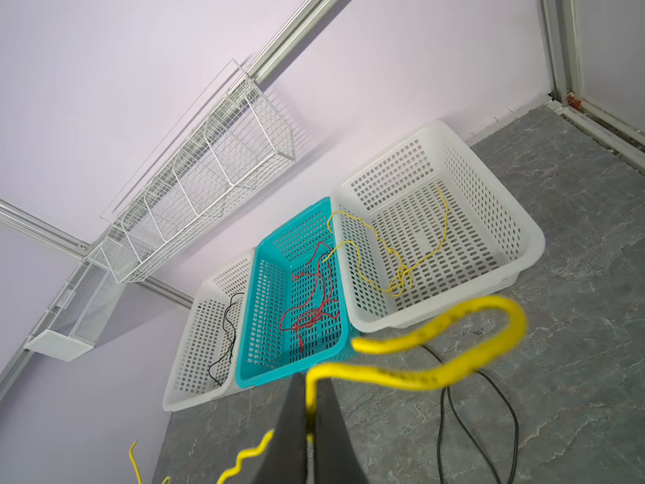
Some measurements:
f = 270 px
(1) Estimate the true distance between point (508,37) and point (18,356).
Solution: About 47.4 inches.
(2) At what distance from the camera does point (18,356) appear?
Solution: About 23.8 inches.
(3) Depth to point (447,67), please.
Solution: About 20.4 inches.
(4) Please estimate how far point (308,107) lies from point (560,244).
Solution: About 18.8 inches.
